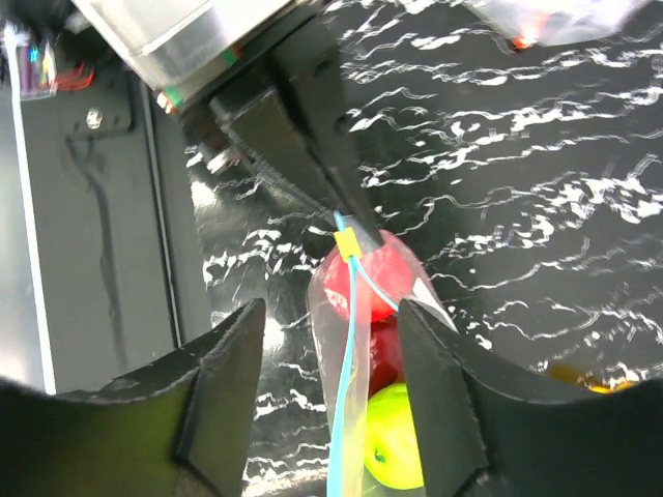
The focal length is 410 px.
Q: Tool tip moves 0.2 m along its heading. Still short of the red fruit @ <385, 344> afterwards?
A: no
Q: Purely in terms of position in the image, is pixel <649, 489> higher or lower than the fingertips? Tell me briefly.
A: Pixel <649, 489> is lower in the image.
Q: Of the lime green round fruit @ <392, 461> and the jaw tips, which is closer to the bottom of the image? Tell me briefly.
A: The lime green round fruit @ <392, 461> is nearer the bottom of the image than the jaw tips.
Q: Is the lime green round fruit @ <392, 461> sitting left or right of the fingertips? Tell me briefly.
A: Pretty sure it's right.
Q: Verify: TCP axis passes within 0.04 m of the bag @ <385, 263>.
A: no
